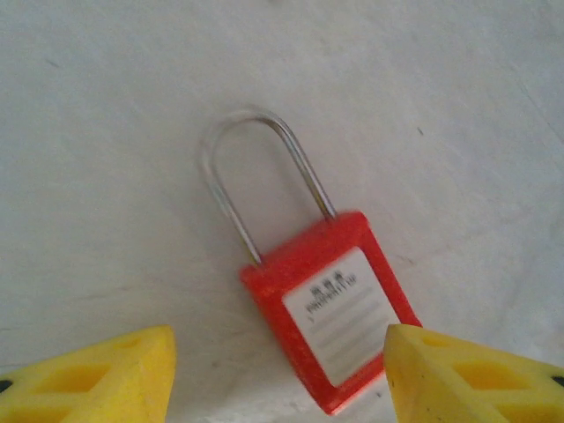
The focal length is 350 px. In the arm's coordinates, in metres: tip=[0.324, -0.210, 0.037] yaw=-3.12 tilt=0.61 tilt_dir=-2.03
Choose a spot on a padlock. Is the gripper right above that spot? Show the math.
Padlock: at (328, 294)
Spot straight below the gripper: (279, 343)
Error right in the image ≈ 0.013 m
Error up in the image ≈ 0.013 m
Image right, in the arm's axes = (cos(yaw), sin(yaw)) = (cos(-3.12), sin(-3.12)) = (-1.000, -0.022)
Image up, in the arm's axes = (-sin(yaw), cos(yaw)) = (0.022, -1.000)
Move = error right × image right + error up × image up = 0.013 × (-1.000, -0.022) + 0.013 × (0.022, -1.000) = (-0.013, -0.013) m
New position = tip + move = (0.324, -0.210) + (-0.013, -0.013) = (0.311, -0.223) m
Distance to move = √((-0.013)² + (-0.013)²) = 0.018 m
Lined up (within 0.02 m)? 0.018 < 0.02, so yes
